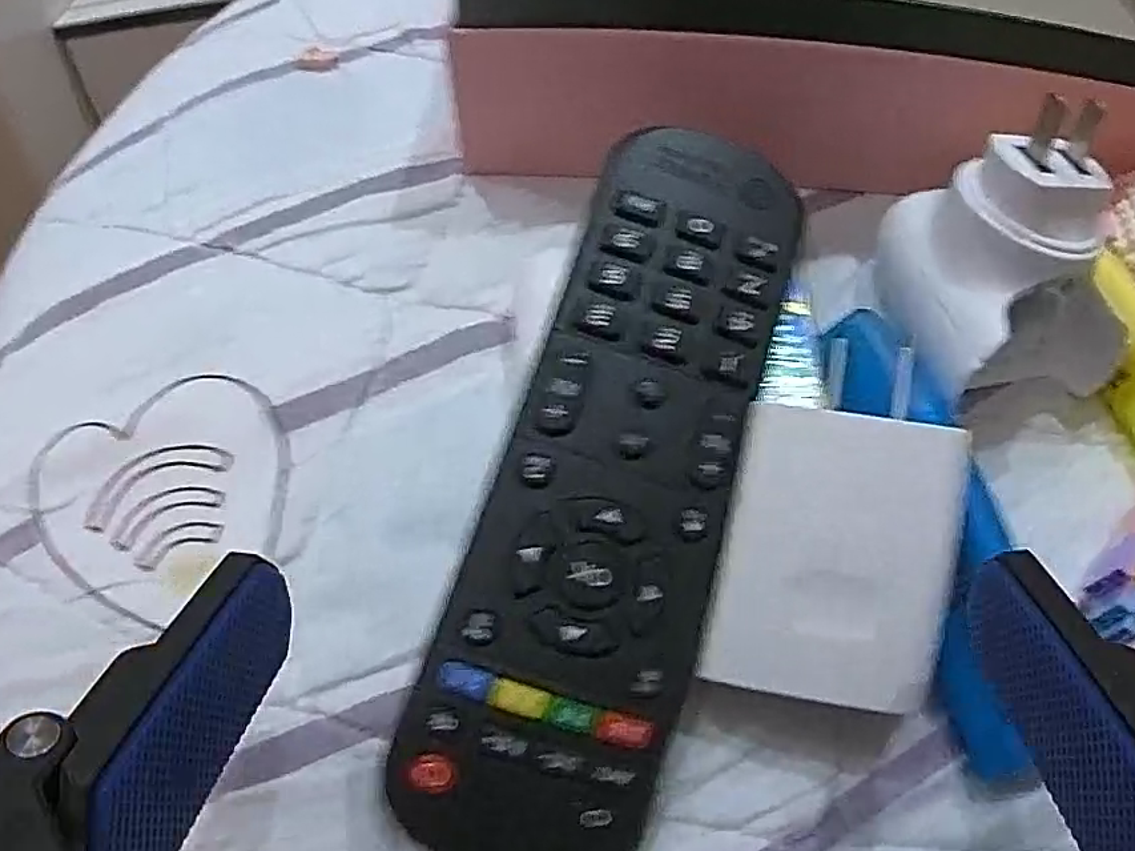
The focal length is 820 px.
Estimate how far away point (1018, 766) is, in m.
0.119
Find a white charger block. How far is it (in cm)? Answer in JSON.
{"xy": [844, 506], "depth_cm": 13.0}
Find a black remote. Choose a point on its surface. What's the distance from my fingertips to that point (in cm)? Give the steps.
Where the fingertips would meet: at (620, 536), depth ≈ 13.1 cm
Black remote: at (526, 747), depth ≈ 11.6 cm
Forward = object depth - fingertip depth = 11.6 - 13.1 = -1.5 cm
Right of the fingertips ≈ -1.5 cm
Down from the fingertips ≈ 3.2 cm
Total distance = √(forward² + right² + down²) = √((-1.5)² + (-1.5)² + 3.2²) = 3.8 cm
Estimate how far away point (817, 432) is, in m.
0.136
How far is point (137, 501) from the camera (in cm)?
15.1
